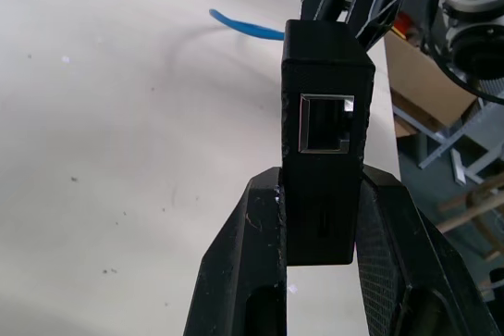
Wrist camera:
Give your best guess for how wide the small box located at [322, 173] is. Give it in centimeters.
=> 2.0
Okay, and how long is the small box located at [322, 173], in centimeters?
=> 6.9
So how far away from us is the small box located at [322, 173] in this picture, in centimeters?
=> 8.9
